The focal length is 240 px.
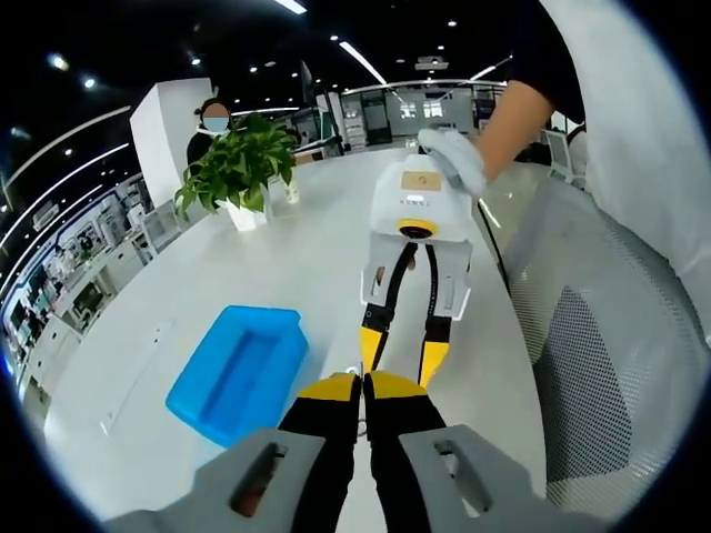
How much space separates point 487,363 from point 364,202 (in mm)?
544

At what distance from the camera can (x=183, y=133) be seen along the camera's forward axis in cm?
205.7

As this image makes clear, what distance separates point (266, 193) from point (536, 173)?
4686 mm

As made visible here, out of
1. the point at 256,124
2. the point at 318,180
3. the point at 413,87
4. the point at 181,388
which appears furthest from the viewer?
the point at 413,87

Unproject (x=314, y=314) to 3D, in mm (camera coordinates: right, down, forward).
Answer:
(-63, 66, 317)

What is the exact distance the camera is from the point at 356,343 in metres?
0.264

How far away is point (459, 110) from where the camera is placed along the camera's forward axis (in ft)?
15.056

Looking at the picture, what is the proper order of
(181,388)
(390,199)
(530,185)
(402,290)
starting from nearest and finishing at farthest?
(390,199)
(181,388)
(402,290)
(530,185)

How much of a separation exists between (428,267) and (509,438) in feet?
0.890

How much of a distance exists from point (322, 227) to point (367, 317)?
40.0 cm

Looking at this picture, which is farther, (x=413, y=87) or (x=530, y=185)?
(x=413, y=87)

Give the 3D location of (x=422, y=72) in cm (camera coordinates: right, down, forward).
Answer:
(154.6, -480.7, 415.0)

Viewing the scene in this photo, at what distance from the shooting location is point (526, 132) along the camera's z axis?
0.186 meters

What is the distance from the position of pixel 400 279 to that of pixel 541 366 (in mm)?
206

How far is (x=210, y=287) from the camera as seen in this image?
430 millimetres

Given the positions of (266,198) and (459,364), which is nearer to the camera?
(459,364)

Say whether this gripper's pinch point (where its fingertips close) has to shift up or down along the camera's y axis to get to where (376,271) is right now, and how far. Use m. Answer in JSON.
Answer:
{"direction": "up", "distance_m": 0.055}

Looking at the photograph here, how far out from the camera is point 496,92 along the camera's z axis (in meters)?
3.948

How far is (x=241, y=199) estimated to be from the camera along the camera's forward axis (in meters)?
0.548

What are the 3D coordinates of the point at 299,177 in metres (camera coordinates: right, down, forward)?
(-0.347, -0.516, 1.243)

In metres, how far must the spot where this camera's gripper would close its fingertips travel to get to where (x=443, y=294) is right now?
0.100

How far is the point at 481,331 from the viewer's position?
237mm

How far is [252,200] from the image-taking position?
55.2 cm

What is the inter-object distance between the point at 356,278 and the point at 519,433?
1.014ft

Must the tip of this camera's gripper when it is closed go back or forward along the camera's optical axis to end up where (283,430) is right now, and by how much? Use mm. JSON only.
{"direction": "back", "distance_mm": 59}

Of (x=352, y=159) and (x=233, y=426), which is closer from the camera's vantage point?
(x=233, y=426)

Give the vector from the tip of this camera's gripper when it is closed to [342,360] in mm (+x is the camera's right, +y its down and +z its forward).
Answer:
(-23, 45, 132)
